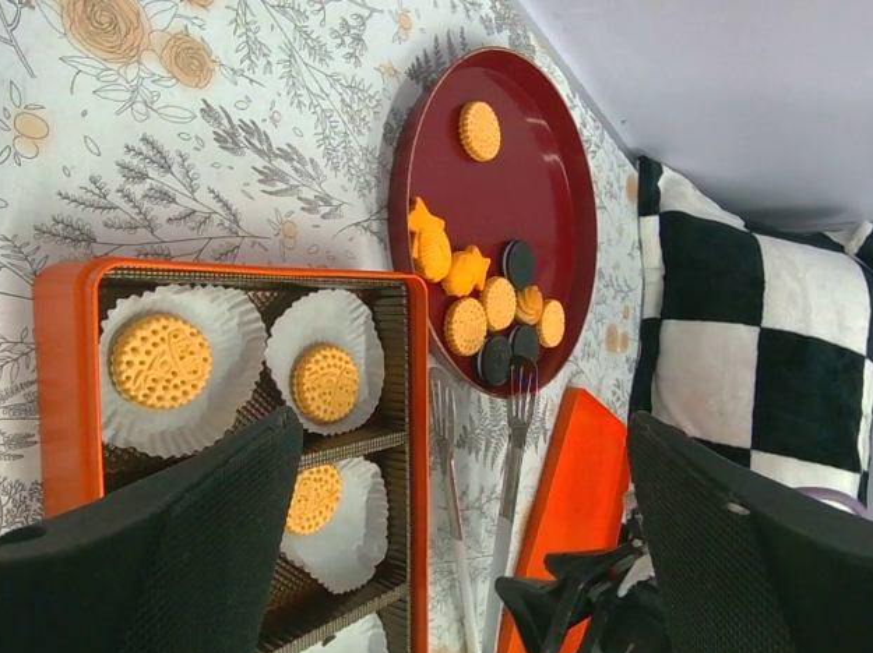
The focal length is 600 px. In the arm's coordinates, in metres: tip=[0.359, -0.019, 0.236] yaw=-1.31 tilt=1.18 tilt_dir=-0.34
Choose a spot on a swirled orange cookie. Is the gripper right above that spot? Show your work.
Swirled orange cookie: at (159, 356)
Spot straight below the gripper: (92, 378)
Gap right in the image ~ 0.026 m
Gap up in the image ~ 0.010 m
Image right, in the arm's axes = (cos(yaw), sin(yaw)) = (cos(-1.31), sin(-1.31)) = (0.258, -0.966)
Image up, in the arm's axes = (-sin(yaw), cos(yaw)) = (0.966, 0.258)
Move = gap right * image right + gap up * image up = 0.026 * (0.258, -0.966) + 0.010 * (0.966, 0.258) = (0.016, -0.023) m
Target = tip + move = (0.359, -0.019) + (0.016, -0.023) = (0.375, -0.042) m
Distance to move = sqrt(0.016**2 + (-0.023)**2) = 0.028 m
Lined up (within 0.02 m)? 0.028 >= 0.02, so no
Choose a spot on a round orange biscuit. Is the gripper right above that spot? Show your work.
Round orange biscuit: at (320, 480)
Spot straight below the gripper: (92, 378)
Gap right in the image ~ 0.128 m
Gap up in the image ~ -0.070 m
Image right, in the arm's axes = (cos(yaw), sin(yaw)) = (cos(-1.31), sin(-1.31)) = (0.258, -0.966)
Image up, in the arm's axes = (-sin(yaw), cos(yaw)) = (0.966, 0.258)
Move = gap right * image right + gap up * image up = 0.128 * (0.258, -0.966) + (-0.070) * (0.966, 0.258) = (-0.035, -0.142) m
Target = tip + move = (0.359, -0.019) + (-0.035, -0.142) = (0.324, -0.161) m
Distance to move = sqrt((-0.035)**2 + (-0.142)**2) = 0.146 m
Lined up (within 0.02 m)? 0.146 >= 0.02, so no
